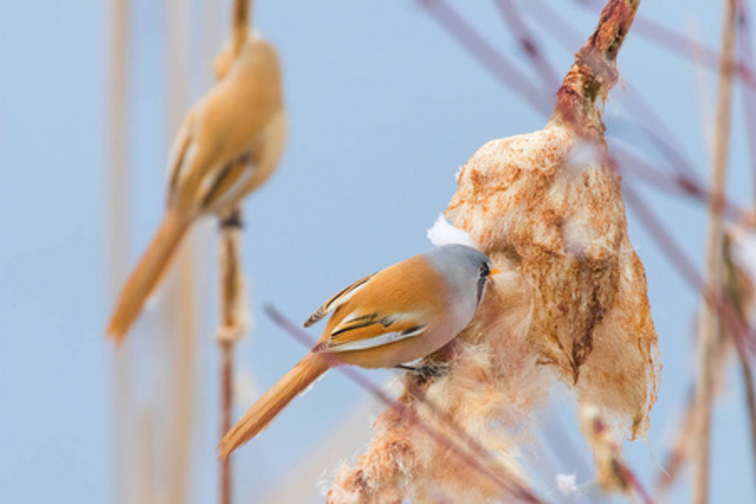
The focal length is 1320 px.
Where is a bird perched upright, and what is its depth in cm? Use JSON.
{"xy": [215, 162], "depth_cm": 56.7}
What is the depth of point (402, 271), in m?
0.78
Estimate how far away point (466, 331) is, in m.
0.77
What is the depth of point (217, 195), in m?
0.58
